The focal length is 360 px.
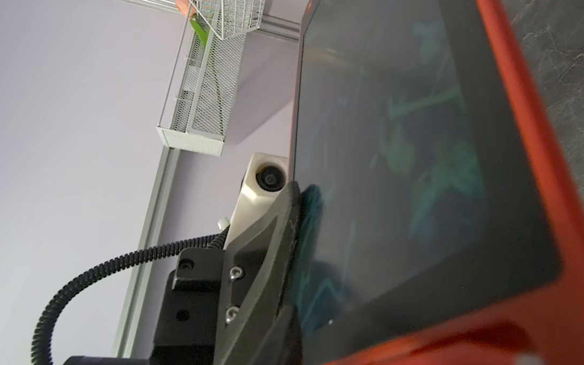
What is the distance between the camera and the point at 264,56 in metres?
0.77

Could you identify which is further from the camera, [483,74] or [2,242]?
[2,242]

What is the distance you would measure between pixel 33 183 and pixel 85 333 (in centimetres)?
24.9

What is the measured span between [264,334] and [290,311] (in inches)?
3.12

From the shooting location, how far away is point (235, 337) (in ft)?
0.55

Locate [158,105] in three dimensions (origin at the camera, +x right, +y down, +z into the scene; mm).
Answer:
(-247, -142, 728)

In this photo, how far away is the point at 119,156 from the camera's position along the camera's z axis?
2.356ft

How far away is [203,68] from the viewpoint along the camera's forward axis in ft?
2.15

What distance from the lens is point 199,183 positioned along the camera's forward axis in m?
0.74

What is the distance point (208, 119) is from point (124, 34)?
0.866 ft

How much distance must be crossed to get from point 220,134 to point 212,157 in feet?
0.40

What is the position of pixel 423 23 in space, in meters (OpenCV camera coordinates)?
(0.034, -0.039, 0.085)

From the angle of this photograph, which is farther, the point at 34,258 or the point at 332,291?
the point at 34,258

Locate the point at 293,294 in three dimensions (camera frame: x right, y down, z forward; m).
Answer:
(0.002, 0.041, 0.157)

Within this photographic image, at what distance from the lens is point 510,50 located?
5.8cm

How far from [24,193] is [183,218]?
25.1cm

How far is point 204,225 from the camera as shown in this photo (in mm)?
734

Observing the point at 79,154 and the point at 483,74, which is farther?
the point at 79,154

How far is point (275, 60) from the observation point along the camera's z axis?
2.534ft

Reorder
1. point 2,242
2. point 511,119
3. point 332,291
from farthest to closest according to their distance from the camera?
point 2,242 > point 332,291 > point 511,119

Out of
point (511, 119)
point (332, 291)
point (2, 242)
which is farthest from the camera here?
point (2, 242)

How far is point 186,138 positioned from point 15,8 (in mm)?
412

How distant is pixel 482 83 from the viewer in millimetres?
62
